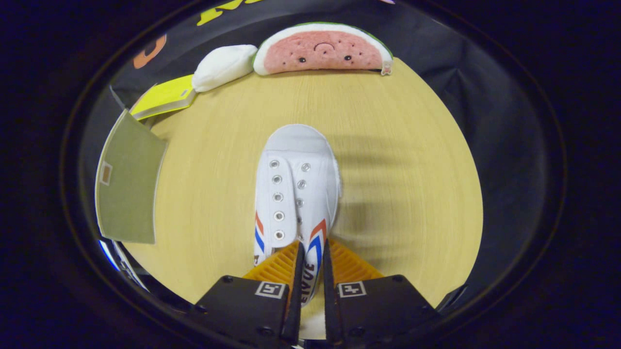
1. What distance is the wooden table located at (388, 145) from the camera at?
That's 19.8 centimetres.
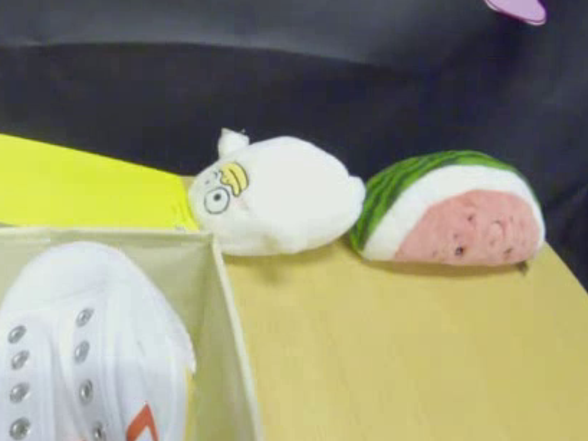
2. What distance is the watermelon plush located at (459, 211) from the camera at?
That's 51.3 centimetres.
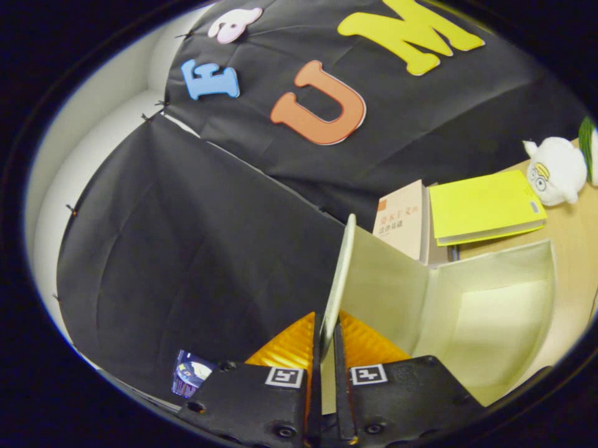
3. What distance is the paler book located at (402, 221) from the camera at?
That's 46.1 centimetres.
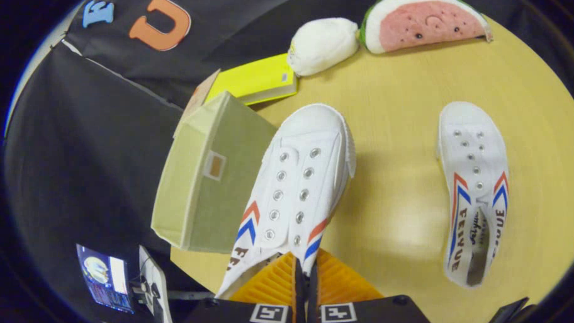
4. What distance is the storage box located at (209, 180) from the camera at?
That's 25.4 centimetres.
